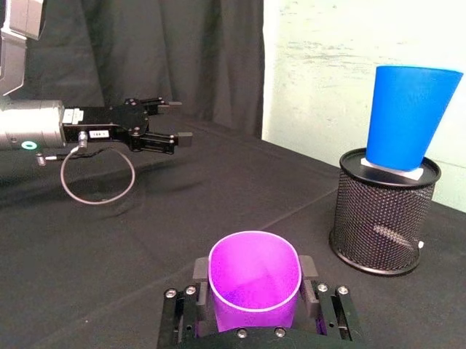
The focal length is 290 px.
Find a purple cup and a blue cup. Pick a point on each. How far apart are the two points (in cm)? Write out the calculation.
Purple cup: at (255, 268), depth ≈ 17.4 cm
Blue cup: at (413, 96), depth ≈ 21.7 cm
Difference in the image plane ≈ 17.1 cm
Depth difference = 21.7 − 17.4 = 4.3 cm
Distance = √(difference in the image plane² + depth difference²) = √(17.1² + 4.3²) = 17.6 cm
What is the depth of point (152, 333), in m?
0.221
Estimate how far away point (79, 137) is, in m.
0.332
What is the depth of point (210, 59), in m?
0.863
